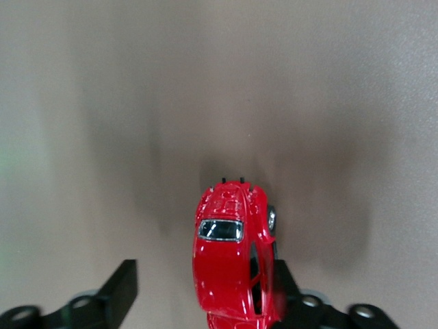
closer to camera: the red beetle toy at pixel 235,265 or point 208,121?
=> The red beetle toy at pixel 235,265, I think.
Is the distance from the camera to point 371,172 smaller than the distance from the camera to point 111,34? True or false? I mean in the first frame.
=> True
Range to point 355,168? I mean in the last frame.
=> Roughly 5.4 inches.
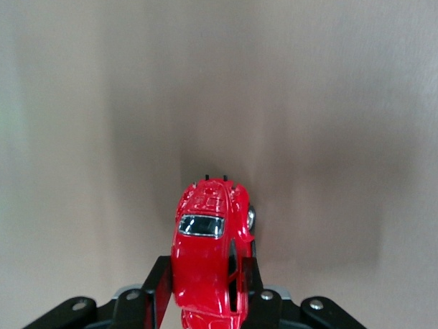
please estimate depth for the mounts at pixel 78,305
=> 4.3 inches or so.
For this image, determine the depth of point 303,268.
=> 6.2 inches from the camera.
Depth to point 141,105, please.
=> Looks like 7.5 inches.
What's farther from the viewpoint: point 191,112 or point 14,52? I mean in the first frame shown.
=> Point 14,52 is further away.
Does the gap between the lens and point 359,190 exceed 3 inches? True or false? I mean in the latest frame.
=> True
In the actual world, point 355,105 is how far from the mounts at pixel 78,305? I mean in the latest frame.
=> 5.8 inches
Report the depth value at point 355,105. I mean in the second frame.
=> It's roughly 5.2 inches from the lens.
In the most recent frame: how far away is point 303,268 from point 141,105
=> About 5.7 inches.
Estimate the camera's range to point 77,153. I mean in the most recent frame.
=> Roughly 9.1 inches from the viewpoint.
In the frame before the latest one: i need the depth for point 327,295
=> The depth is 6.2 inches.
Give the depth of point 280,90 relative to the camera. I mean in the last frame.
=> Roughly 5.8 inches from the viewpoint.
